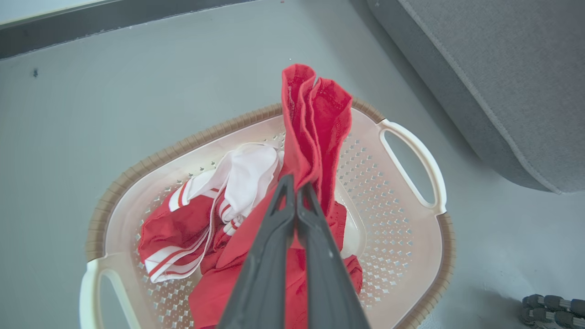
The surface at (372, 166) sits 27.3 centimetres from the camera.
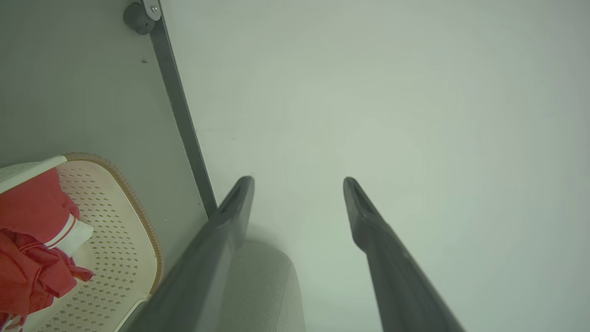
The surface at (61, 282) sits 30.1 centimetres from the camera.
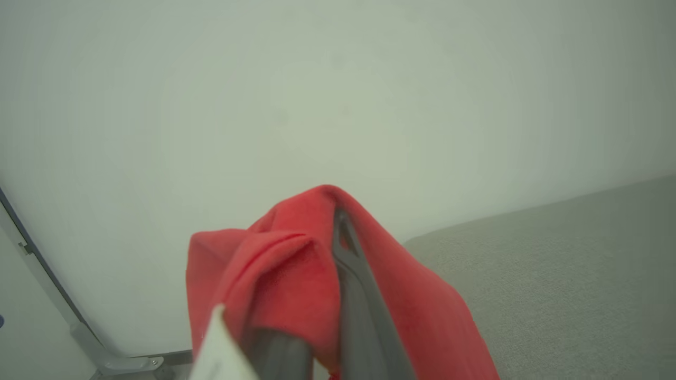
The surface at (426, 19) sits 44.7 centimetres from the camera.
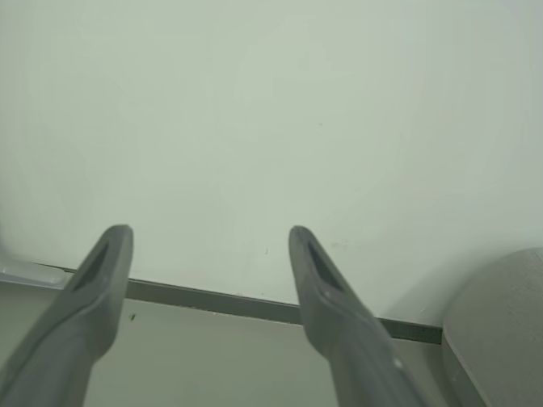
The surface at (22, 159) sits 57.7 centimetres from the camera.
